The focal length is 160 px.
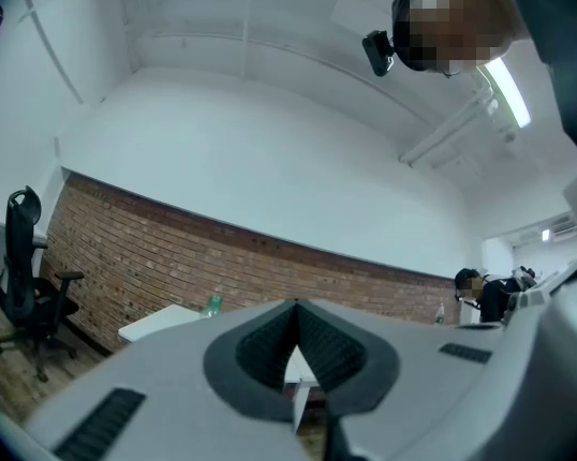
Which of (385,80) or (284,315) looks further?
(385,80)

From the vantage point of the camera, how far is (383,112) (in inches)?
59.00

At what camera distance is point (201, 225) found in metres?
1.172

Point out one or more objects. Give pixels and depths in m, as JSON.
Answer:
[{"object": "bottle", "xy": [212, 305], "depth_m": 0.735}]

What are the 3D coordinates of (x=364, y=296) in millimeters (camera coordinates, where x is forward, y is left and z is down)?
(1339, -679, 610)

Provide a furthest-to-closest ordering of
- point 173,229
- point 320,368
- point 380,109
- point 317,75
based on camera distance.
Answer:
1. point 380,109
2. point 317,75
3. point 173,229
4. point 320,368

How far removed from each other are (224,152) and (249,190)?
39.8 cm

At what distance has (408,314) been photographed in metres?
1.405

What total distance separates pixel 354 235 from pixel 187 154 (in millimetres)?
1523

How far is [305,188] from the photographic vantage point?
1277 mm

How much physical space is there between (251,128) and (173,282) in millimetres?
1424

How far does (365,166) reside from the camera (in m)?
1.505

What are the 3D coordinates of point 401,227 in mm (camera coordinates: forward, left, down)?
(1443, -1154, -15)

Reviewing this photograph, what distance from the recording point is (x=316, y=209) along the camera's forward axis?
1.260m

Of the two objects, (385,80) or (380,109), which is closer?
(385,80)

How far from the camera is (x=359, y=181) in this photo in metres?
1.435

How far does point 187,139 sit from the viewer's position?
1132 mm

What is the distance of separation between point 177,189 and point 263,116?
103.3 centimetres
